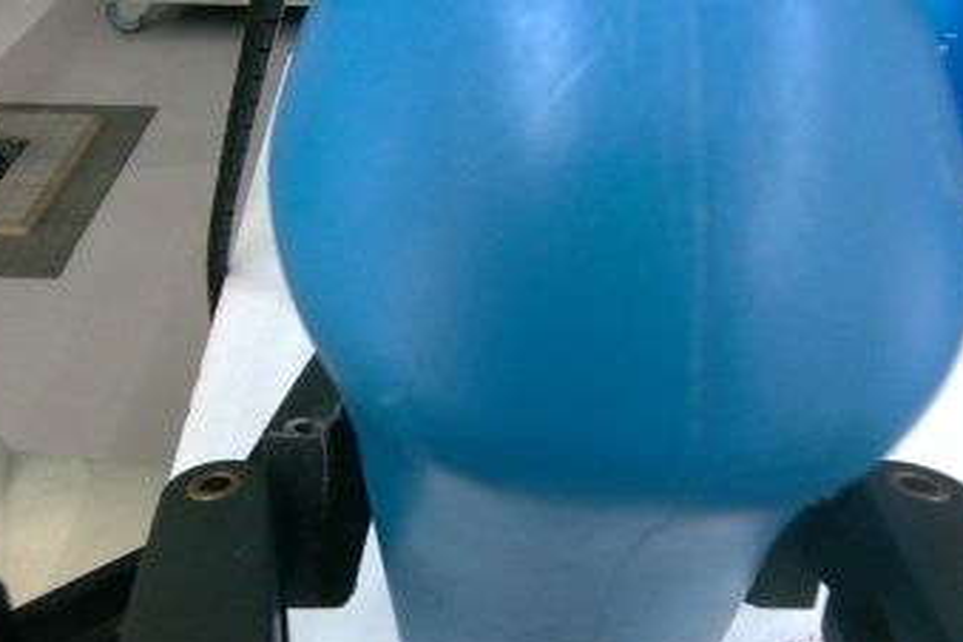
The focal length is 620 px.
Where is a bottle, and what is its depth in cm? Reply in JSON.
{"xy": [620, 200], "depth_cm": 4.3}
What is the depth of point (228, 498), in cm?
6.8
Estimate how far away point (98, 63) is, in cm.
163.2
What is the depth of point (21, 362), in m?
1.047
